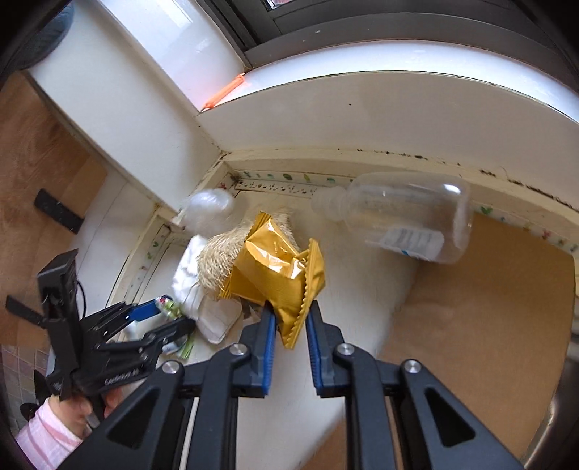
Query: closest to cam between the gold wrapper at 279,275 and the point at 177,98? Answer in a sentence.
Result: Of the point at 177,98 and the gold wrapper at 279,275, the one nearer the lens is the gold wrapper at 279,275.
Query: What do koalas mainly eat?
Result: Koalas mainly eat eucalyptus leaves.
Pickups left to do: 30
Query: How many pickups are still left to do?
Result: There are 30 pickups left to do.
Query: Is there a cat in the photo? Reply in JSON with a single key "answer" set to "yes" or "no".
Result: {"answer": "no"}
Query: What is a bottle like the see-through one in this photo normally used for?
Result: It is normally used for holding liquids, such as drinks.
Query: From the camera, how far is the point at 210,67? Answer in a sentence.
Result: Relative to the camera, the point at 210,67 sits at a depth of 19.9 centimeters.
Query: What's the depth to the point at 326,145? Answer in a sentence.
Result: From the lens, the point at 326,145 is about 18.6 centimeters away.
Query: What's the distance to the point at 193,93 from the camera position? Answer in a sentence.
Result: The point at 193,93 sits 20.0 centimeters from the camera.
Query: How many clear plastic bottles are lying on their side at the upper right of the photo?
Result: There is one clear plastic bottle lying there.
